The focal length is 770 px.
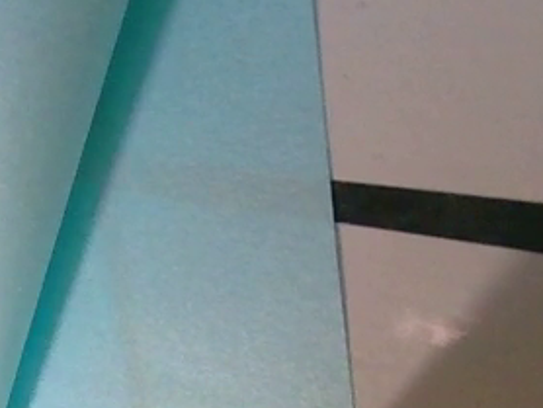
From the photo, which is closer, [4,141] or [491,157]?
[491,157]

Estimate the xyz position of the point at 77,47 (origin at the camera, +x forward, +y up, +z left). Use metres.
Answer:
(0.079, 0.015, 0.019)

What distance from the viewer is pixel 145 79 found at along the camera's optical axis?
0.280 feet

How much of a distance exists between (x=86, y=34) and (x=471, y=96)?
1.54 inches

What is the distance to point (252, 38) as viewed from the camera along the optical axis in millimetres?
74

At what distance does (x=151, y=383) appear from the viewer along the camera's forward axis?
9.9cm

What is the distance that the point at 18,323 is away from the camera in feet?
0.349

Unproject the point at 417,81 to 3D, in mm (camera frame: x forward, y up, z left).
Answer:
(64, 10, -12)

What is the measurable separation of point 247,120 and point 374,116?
0.015 metres

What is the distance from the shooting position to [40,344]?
0.117 m

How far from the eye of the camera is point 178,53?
81 mm

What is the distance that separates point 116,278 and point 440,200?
49mm

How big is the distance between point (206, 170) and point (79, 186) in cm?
2.4

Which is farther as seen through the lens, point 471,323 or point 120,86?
point 120,86

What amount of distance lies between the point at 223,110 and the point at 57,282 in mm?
44

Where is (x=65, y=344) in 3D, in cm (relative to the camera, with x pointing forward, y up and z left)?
(11.2, -2.1, 3.0)

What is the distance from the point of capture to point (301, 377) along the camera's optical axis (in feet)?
0.264

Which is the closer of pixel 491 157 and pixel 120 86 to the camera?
pixel 491 157

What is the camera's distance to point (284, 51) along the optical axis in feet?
0.236

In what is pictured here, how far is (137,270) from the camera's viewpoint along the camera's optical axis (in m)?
0.095

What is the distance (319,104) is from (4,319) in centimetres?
5.8
